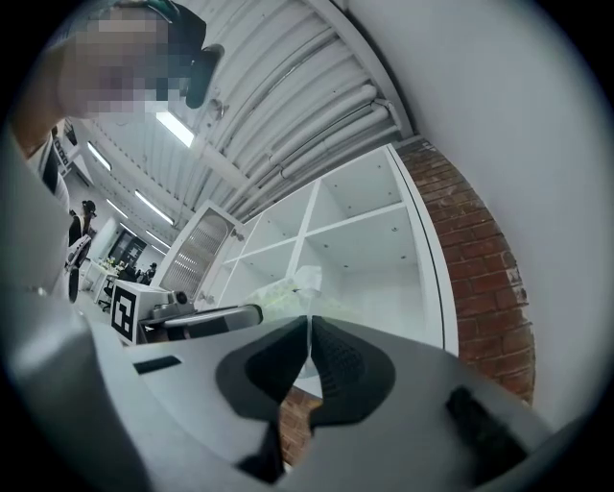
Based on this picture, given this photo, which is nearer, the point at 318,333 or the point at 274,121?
the point at 318,333

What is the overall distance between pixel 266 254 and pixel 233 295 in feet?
0.861

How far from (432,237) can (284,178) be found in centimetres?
134.0

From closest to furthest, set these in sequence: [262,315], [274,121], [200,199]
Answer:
[262,315] < [274,121] < [200,199]

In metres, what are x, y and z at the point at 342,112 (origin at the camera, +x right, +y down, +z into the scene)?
(0.221, -0.881, 0.750)

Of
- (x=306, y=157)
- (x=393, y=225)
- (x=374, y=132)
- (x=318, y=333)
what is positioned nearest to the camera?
(x=318, y=333)

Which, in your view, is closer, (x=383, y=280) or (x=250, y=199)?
(x=383, y=280)

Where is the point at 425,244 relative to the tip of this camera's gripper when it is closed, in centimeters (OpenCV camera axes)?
(18.1, -5.4, 7.8)

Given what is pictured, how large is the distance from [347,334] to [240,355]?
0.194 ft

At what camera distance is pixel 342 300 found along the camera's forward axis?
482mm

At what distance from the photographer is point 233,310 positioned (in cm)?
13.1

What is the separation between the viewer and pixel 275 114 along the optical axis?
113.1 cm

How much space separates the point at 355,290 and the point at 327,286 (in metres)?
0.113

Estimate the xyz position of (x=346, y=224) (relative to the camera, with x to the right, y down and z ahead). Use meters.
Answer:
(0.084, -0.048, 0.320)

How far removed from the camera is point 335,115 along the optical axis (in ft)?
2.541

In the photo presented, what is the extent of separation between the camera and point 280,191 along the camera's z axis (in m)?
1.478

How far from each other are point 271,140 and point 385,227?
1.644 metres

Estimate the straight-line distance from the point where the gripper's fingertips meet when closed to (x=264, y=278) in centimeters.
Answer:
67.2

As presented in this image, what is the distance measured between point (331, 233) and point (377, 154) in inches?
13.60

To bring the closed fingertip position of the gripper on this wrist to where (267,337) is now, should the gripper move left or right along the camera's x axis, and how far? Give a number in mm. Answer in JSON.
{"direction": "left", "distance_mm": 17}

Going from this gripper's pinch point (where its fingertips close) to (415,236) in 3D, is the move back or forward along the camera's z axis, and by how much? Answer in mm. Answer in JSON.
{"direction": "forward", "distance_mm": 95}

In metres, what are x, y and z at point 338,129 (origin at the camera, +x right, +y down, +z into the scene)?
(0.248, -1.016, 1.054)

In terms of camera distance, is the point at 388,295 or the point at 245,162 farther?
the point at 245,162

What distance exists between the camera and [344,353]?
0.070 metres

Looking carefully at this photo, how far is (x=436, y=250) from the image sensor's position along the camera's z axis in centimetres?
17.0

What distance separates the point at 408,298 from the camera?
35.1 cm

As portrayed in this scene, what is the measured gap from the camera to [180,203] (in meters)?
2.576
